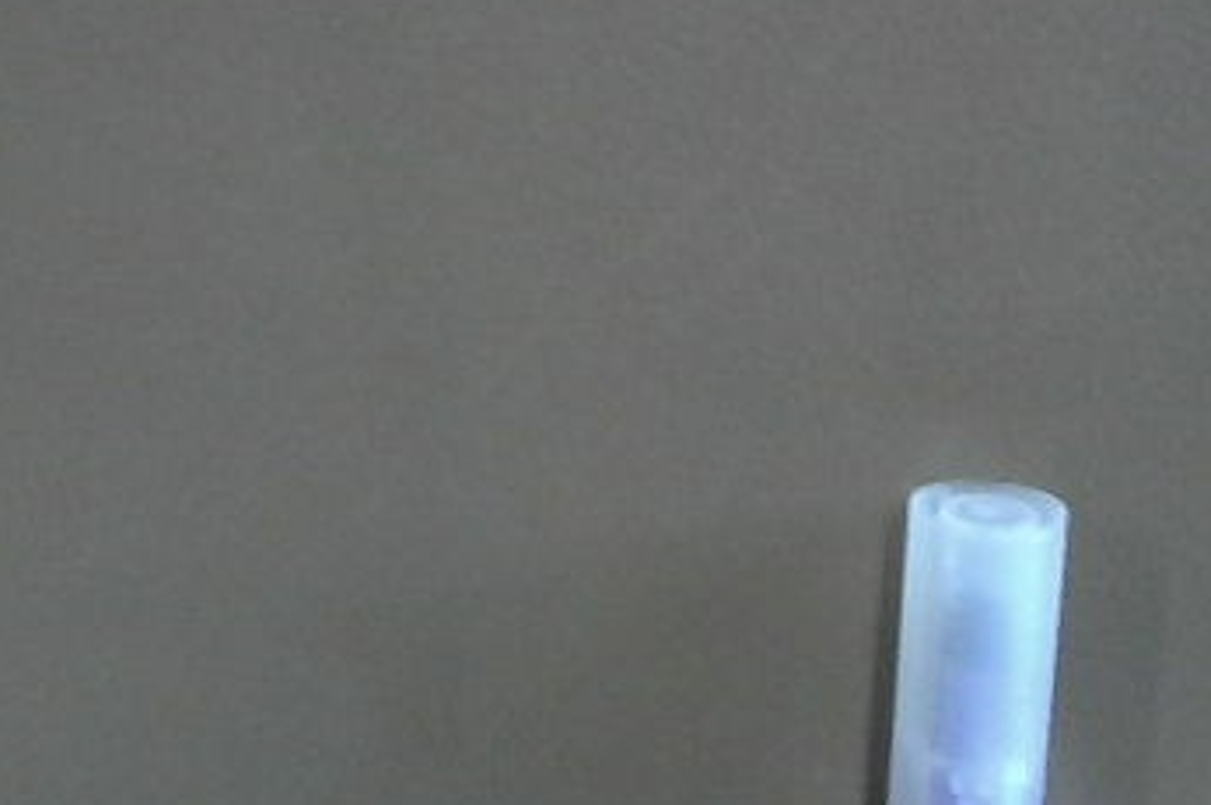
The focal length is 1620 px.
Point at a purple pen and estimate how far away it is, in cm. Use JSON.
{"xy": [981, 600], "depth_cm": 15.6}
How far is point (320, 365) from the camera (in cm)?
16.2
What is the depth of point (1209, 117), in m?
0.16
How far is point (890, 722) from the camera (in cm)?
17.0
